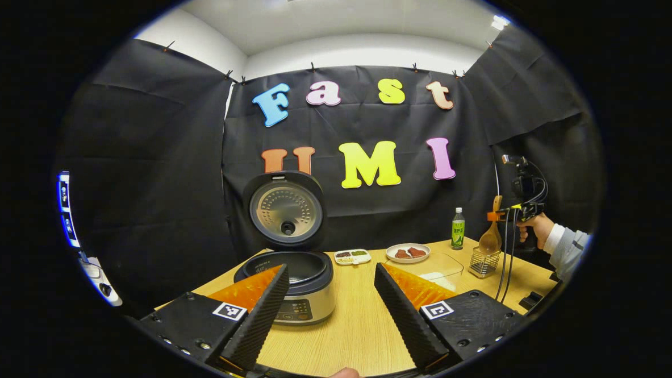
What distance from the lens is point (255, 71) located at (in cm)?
119.7

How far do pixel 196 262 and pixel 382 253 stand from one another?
40.99 inches

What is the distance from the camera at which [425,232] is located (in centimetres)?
102.3

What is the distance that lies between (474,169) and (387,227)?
81.1cm

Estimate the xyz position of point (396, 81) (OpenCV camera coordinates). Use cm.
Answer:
(48.2, -97.0, 114.2)

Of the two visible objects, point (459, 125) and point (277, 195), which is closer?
point (277, 195)

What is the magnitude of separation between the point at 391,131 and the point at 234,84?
1.361 metres

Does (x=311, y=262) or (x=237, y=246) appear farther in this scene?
(x=237, y=246)

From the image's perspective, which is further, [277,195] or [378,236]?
[378,236]

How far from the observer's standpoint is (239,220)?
104.7 cm

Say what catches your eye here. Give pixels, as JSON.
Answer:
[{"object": "table", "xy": [350, 328]}, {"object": "rice cooker", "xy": [292, 283]}, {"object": "chopstick holder", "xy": [482, 261]}]

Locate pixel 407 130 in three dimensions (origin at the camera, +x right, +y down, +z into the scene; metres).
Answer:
(0.487, -0.452, 1.110)

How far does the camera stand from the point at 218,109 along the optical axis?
0.982 metres

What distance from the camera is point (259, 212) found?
0.474 m

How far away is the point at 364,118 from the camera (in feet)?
3.688

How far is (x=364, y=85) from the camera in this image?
3.738 feet

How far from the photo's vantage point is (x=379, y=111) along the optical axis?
3.693 feet

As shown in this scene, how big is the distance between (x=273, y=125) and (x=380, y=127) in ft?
2.393
